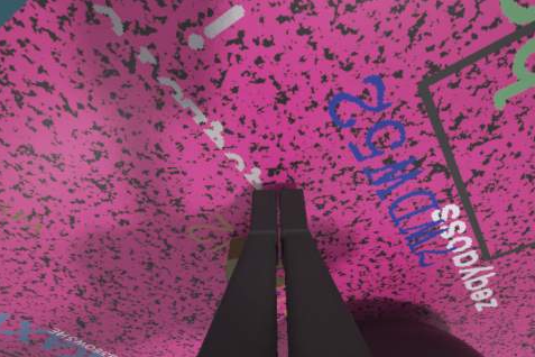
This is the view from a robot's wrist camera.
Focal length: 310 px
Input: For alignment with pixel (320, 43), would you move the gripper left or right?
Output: right
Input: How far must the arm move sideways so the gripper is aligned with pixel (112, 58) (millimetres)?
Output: 43 to the left
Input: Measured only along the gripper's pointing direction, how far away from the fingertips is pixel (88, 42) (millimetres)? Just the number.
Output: 7
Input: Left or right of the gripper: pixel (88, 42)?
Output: left
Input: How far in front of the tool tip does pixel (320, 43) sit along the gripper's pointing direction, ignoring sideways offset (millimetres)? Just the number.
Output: 6
